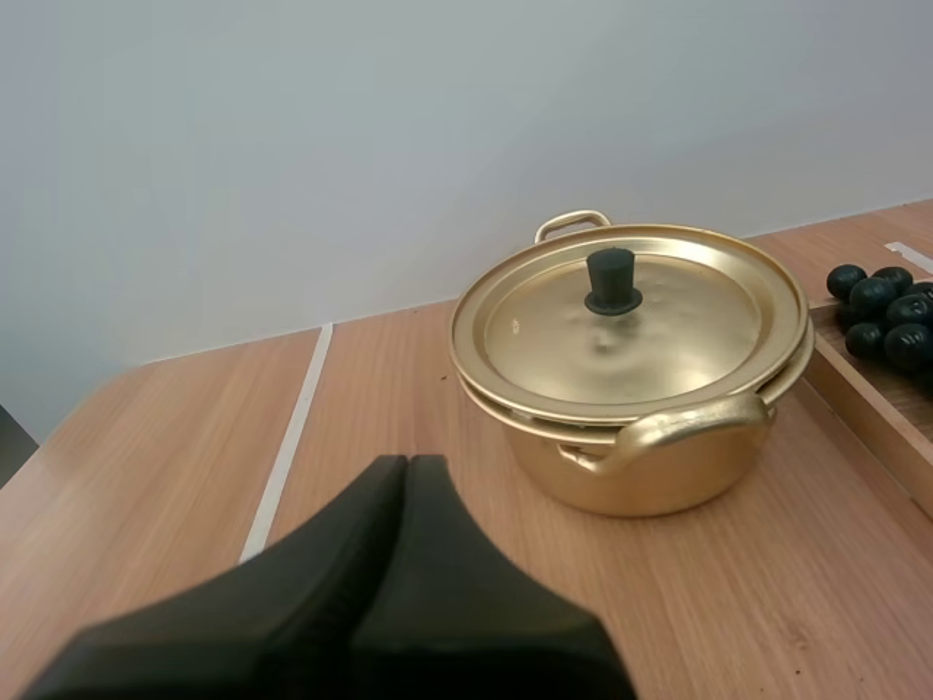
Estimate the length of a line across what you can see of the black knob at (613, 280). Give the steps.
True size ≈ 3.3 cm
Edges: (613, 247), (613, 315)
Apparent size = 315 − 247 = 68 px
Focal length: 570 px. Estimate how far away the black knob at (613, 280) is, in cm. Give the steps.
Depth = focal length × true size / apparent size = 570 × 3.3 / 68 = 27.7 cm
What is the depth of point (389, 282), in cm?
49.0
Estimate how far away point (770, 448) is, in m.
0.28
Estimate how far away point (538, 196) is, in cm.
45.5
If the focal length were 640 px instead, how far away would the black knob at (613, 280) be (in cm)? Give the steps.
Depth = focal length × true size / apparent size = 640 × 3.3 / 68 = 31.1 cm
